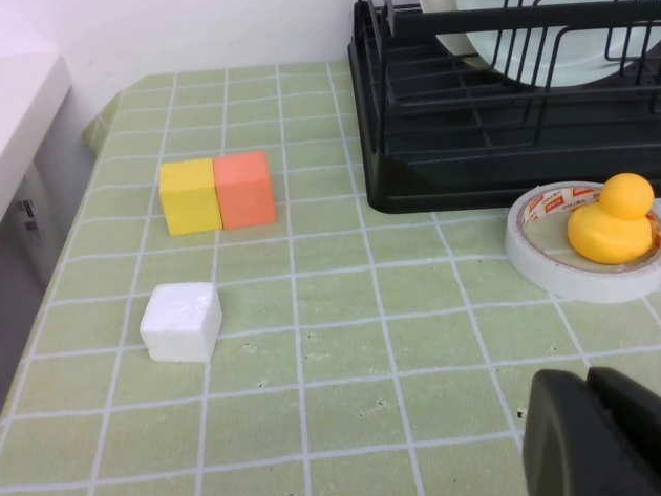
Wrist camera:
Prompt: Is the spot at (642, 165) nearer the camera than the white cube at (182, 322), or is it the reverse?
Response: The white cube at (182, 322) is closer to the camera.

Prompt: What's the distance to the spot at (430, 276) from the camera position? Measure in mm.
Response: The camera is 395 mm from the spot at (430, 276).

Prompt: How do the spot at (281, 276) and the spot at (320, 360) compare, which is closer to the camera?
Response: The spot at (320, 360).

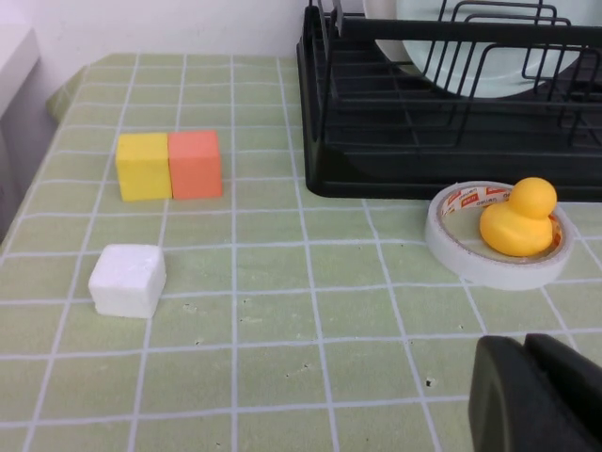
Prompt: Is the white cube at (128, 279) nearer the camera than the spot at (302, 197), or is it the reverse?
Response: The white cube at (128, 279) is closer to the camera.

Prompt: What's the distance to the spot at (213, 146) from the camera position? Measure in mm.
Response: The camera is 427 mm from the spot at (213, 146).

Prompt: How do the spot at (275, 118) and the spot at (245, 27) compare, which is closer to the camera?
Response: The spot at (275, 118).

